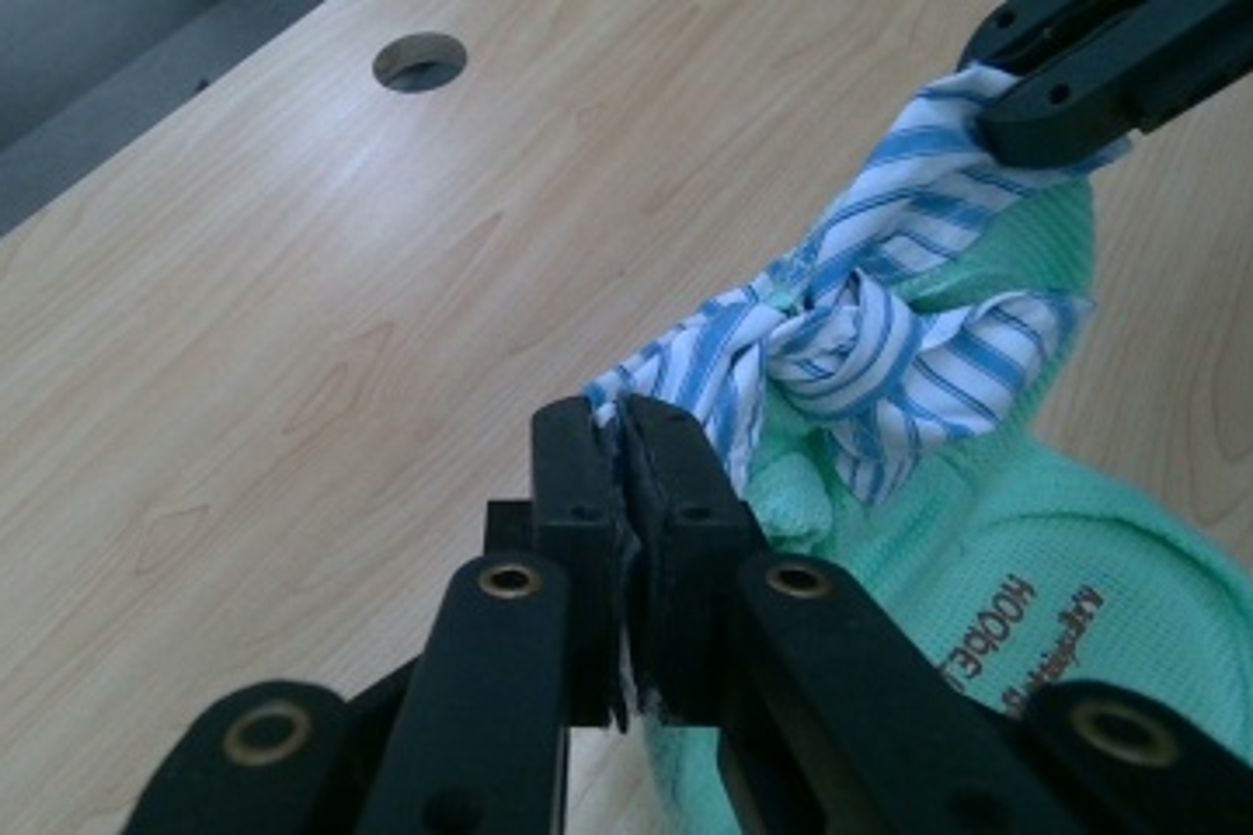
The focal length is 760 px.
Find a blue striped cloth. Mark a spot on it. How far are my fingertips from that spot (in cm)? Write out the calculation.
Where the fingertips would meet: pixel (593, 468), depth ~ 11.4 cm
Blue striped cloth: pixel (899, 377), depth ~ 11.9 cm
Forward = object depth - fingertip depth = 11.9 - 11.4 = 0.5 cm
Right of the fingertips ~ 4.9 cm
Down from the fingertips ~ -1.4 cm
Straight-line distance = sqrt(forward**2 + right**2 + down**2) = sqrt(0.5**2 + 4.9**2 + (-1.4)**2) = 5.1 cm
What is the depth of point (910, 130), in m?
0.128
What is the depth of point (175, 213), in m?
0.344
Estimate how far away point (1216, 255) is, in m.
0.289
